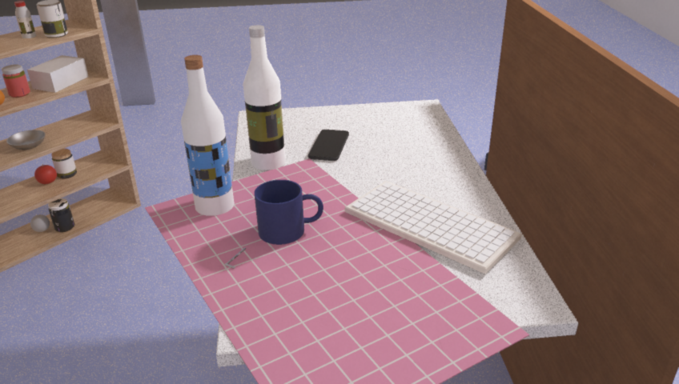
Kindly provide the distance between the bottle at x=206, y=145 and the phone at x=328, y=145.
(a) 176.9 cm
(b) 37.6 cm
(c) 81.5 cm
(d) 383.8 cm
(b) 37.6 cm

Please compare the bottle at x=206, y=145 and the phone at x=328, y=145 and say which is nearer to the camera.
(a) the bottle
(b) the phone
(a) the bottle

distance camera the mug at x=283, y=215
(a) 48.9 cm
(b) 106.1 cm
(b) 106.1 cm

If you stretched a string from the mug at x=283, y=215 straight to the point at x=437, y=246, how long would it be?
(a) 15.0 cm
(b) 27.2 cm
(b) 27.2 cm

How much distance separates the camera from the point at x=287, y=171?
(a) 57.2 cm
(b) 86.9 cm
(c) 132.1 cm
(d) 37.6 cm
(c) 132.1 cm

